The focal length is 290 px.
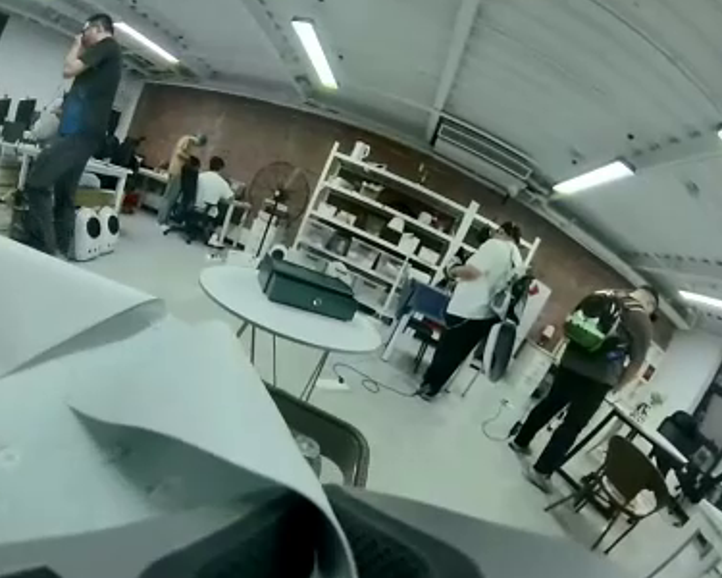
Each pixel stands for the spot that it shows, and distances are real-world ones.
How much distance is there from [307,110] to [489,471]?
17.011 ft

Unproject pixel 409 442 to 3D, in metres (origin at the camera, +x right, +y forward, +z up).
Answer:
(0.305, 1.559, -0.885)

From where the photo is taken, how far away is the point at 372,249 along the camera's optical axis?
4.06 metres

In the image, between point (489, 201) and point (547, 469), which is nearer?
point (547, 469)

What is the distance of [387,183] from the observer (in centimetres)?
424.3

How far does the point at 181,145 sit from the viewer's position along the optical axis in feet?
12.05

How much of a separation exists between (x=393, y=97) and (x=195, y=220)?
3.18 m

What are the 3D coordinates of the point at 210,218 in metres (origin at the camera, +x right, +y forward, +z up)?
(-2.163, 3.945, 1.100)

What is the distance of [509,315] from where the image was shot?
2.07 m

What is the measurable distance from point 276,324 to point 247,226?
187.29 inches

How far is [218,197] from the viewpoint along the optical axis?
12.594ft

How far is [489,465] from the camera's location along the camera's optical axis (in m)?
1.70

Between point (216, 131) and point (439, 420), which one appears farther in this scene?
point (216, 131)

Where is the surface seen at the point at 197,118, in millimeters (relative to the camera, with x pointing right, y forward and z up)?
(-2870, 4621, 3281)

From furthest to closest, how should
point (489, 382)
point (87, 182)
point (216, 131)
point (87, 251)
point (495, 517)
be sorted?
1. point (216, 131)
2. point (489, 382)
3. point (87, 182)
4. point (87, 251)
5. point (495, 517)

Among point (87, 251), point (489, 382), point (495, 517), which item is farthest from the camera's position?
point (489, 382)

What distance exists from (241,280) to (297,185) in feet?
12.46

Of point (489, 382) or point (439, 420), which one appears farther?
point (489, 382)

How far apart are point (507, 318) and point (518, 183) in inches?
105.94

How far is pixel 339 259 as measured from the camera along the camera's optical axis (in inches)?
161.35

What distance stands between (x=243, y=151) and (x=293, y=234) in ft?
5.88

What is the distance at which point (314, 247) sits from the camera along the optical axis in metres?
4.10

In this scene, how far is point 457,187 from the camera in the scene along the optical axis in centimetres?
439.4
